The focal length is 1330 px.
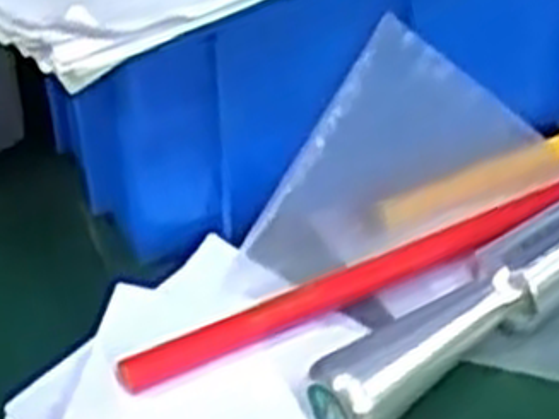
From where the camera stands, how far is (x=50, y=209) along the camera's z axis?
1.257 ft

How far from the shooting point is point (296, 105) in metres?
0.344

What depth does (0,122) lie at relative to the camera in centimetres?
39.1

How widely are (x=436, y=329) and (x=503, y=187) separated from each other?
0.068 metres

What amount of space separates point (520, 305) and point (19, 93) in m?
0.154

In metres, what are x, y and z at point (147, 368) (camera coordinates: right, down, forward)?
(-0.032, 0.039, 0.327)

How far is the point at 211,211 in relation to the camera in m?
0.361

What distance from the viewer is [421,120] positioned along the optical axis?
1.184 ft

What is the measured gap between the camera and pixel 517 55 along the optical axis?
370 mm

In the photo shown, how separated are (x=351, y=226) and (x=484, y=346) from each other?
0.057 meters

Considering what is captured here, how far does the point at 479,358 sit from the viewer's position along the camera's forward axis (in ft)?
1.087

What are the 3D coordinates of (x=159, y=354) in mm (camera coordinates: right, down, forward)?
(-30, 36, 329)

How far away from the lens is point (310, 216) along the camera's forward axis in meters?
0.361

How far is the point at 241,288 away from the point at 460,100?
79 mm

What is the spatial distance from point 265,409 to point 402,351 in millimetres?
36

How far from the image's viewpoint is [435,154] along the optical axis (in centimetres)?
37.0

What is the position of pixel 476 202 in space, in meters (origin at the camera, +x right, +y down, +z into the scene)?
(0.055, -0.002, 0.376)
